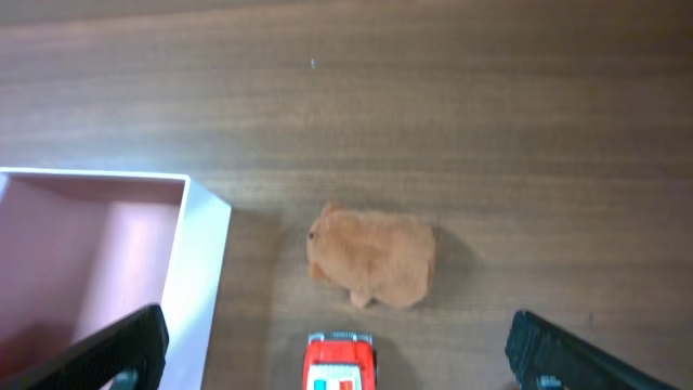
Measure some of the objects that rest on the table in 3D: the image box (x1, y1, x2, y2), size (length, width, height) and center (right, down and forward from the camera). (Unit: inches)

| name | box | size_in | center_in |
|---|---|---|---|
| brown plush toy | [306, 204, 435, 308] | [3.9, 2.7, 3.4] | [0.8, 2.2, 11.9] |

